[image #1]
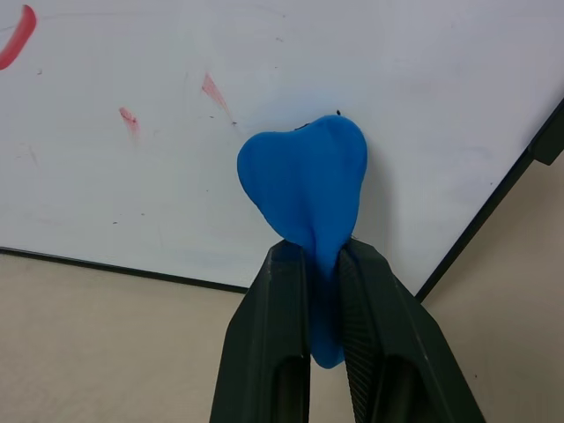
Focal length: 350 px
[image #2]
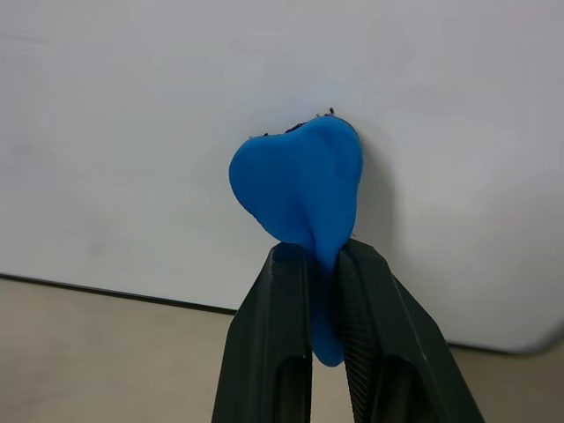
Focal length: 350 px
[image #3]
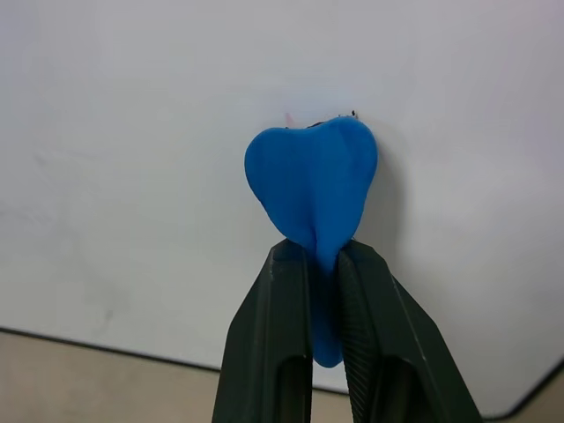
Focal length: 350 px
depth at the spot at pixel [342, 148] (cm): 8.8
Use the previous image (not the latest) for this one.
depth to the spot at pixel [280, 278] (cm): 7.4
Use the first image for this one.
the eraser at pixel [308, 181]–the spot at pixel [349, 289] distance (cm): 3.0
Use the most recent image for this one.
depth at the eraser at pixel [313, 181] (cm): 9.1
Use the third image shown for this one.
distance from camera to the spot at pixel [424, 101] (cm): 9.4
